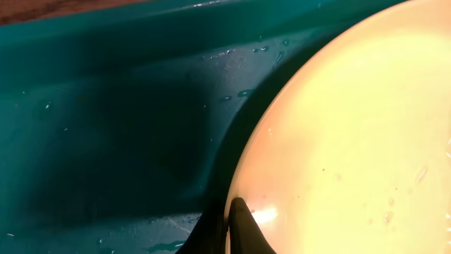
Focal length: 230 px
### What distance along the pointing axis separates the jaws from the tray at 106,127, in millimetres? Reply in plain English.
Ignoring sideways offset, the tray at 106,127 is ahead of the fingertips along the tool axis by 6 millimetres.

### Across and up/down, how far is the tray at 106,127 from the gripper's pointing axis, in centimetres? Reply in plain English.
To center the tray at 106,127 on the tool axis, the gripper moves 4.4 centimetres left and 3.4 centimetres up.

